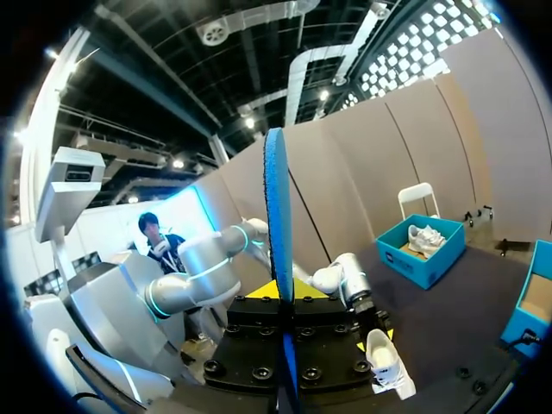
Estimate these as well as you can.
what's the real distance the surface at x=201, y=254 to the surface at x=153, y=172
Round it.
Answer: In the real scene, the surface at x=201, y=254 and the surface at x=153, y=172 are separated by 19 feet, point to point.
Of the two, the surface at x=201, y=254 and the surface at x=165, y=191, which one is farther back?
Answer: Comparing the surface at x=201, y=254 with the surface at x=165, y=191, the object at greater depth is the surface at x=165, y=191.
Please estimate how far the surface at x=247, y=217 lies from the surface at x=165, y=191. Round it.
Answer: Between the surface at x=247, y=217 and the surface at x=165, y=191, the distance is 14 feet.
